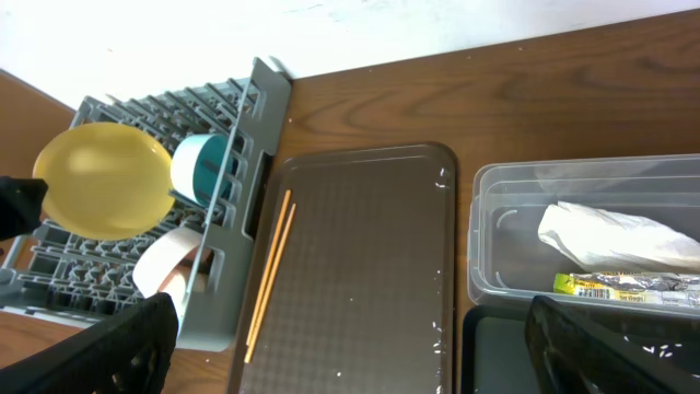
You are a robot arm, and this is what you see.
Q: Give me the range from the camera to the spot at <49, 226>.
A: about 72.0 cm
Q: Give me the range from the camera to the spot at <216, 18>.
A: about 57.3 cm
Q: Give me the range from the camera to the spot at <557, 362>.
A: about 8.2 cm
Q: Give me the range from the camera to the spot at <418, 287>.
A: about 44.4 cm
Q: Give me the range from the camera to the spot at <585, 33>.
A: about 48.8 cm
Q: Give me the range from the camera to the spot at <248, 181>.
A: about 56.6 cm
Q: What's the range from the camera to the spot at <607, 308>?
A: about 34.1 cm
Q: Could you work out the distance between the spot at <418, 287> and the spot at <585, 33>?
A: about 42.0 cm
